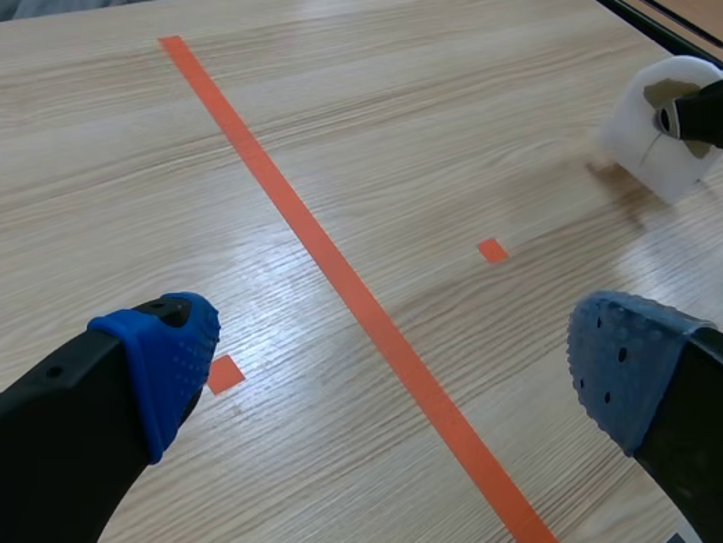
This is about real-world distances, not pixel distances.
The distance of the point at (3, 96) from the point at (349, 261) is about 30.1 centimetres.
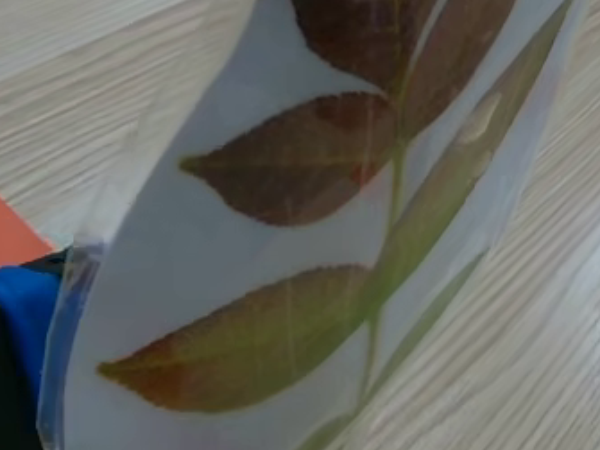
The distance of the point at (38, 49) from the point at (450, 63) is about 30.3 centimetres.
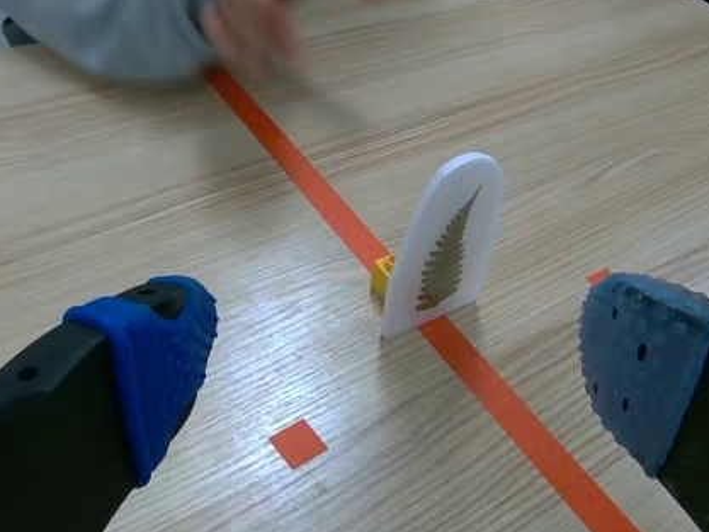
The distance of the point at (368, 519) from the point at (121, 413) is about 21.4 centimetres.
